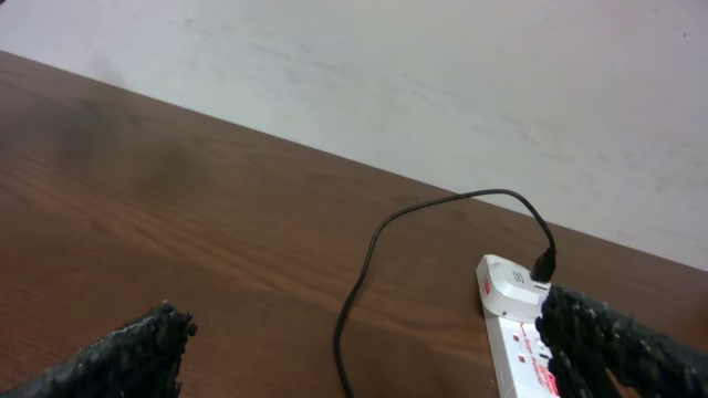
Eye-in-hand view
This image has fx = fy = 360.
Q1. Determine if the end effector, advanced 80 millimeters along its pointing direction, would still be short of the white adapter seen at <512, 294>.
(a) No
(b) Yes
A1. b

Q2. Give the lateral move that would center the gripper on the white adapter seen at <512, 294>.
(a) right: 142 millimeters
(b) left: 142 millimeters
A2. a

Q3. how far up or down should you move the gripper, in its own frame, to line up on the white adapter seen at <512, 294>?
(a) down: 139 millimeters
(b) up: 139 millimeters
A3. a

